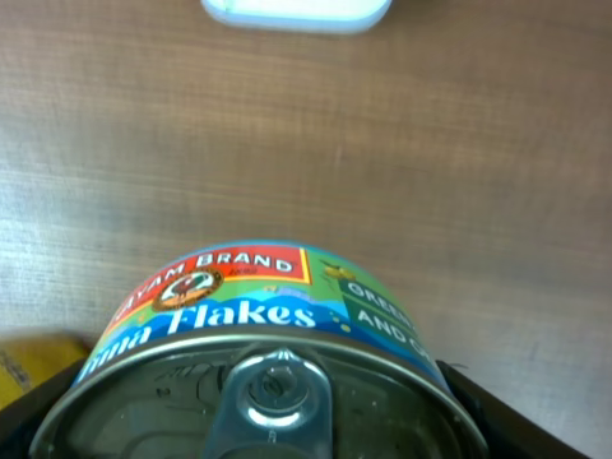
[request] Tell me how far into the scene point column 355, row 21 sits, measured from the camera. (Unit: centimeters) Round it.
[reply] 21
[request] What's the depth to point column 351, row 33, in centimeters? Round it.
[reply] 21
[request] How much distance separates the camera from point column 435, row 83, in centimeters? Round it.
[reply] 21
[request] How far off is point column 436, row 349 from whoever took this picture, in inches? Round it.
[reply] 8
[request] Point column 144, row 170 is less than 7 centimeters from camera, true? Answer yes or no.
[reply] No
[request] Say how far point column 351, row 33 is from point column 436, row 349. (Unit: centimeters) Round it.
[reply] 16
